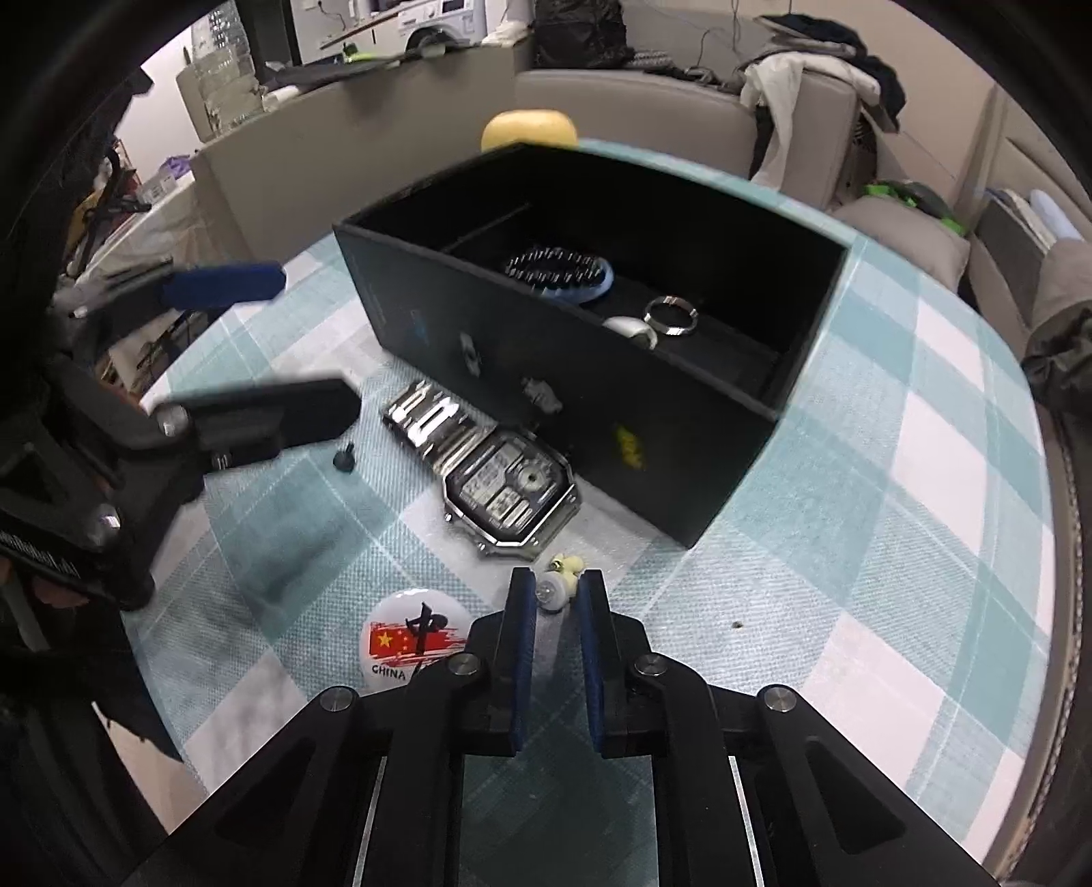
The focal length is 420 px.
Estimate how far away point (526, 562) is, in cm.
13.5
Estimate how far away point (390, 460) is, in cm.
15.6
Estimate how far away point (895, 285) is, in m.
0.233
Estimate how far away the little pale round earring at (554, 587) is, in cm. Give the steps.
Actual size ≈ 1.9 cm
Edge pixels: (545, 613), (565, 557)
Apparent size = sqrt((565 - 545)^2 + (613 - 557)^2) = 59 px
Distance from the camera = focal length * actual size / apparent size = 420 * 1.9 / 59 = 13.5 cm
